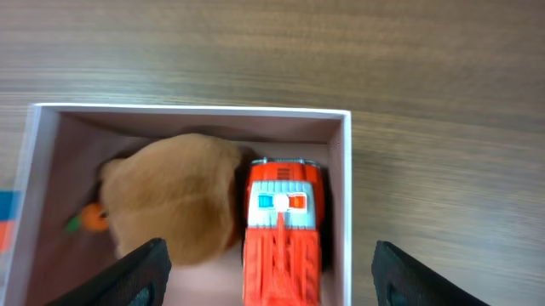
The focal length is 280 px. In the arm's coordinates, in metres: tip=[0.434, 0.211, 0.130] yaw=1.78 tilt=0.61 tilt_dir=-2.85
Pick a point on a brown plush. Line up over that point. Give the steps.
Brown plush: pixel (167, 190)
Where the gripper would land: (276, 231)
Offset right in the picture ≈ -0.062 m
Offset up in the picture ≈ 0.023 m
Picture right, in the arm's axes = (cos(yaw), sin(yaw)) = (cos(1.78), sin(1.78)) = (-0.208, 0.978)
Picture up, in the arm's axes = (-sin(yaw), cos(yaw)) = (-0.978, -0.208)
Move = offset right × picture right + offset up × picture up = -0.062 × (-0.208, 0.978) + 0.023 × (-0.978, -0.208) = (-0.010, -0.065) m
New position = tip + move = (0.434, 0.211) + (-0.010, -0.065) = (0.424, 0.146) m
Length of the move = √((-0.010)² + (-0.065)²) = 0.066 m
Lined up before moving (within 0.02 m)? 0.066 ≥ 0.02, so no
